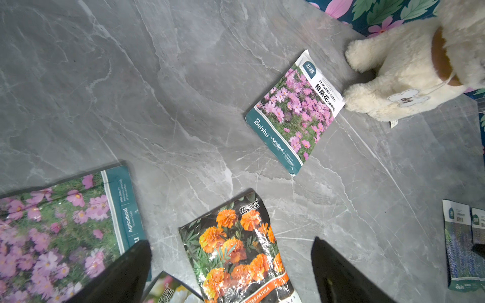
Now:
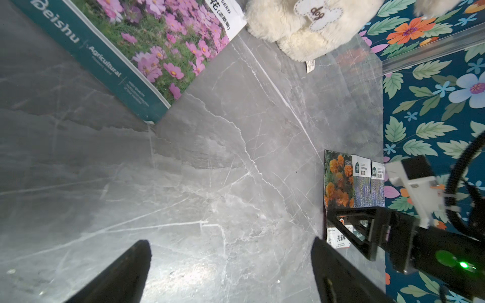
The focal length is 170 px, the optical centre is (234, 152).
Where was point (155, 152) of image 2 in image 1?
[294, 192]
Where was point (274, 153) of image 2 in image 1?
[365, 195]
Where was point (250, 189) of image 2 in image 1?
[348, 222]
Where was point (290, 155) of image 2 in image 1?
[379, 197]
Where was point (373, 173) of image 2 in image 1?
[474, 221]
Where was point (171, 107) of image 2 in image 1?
[303, 165]
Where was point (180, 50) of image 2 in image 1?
[308, 131]
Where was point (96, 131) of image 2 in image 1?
[271, 180]
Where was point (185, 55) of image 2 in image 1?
[311, 133]
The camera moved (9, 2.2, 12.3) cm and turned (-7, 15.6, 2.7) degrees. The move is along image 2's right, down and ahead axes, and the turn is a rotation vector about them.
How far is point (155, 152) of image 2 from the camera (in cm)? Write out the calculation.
Same point in image 1: (294, 192)
Lens distortion: small
With the camera's turn undone = (294, 192) rotated by (7, -15.6, -2.7) degrees = (246, 167)
Shift in x = 246 - 155 = 91 px
Pixels from centre = 246 - 234 = 12 px
Depth = (focal length * move right - pixels from centre * move ahead) / shift = (170 * 9 - 12 * 12.3) / 91 = (1530 - 147.6) / 91 = 1382.4 / 91 = 15.2 cm
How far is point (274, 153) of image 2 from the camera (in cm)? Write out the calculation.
Same point in image 1: (365, 195)
Lens distortion: small
With the camera's turn undone = (365, 195) rotated by (7, -15.6, -2.7) degrees = (302, 165)
Shift in x = 302 - 274 = 28 px
Pixels from centre = 302 - 234 = 68 px
Depth = (focal length * move right - pixels from centre * move ahead) / shift = (170 * 9 - 68 * 12.3) / 28 = (1530 - 836.4) / 28 = 693.6 / 28 = 24.8 cm
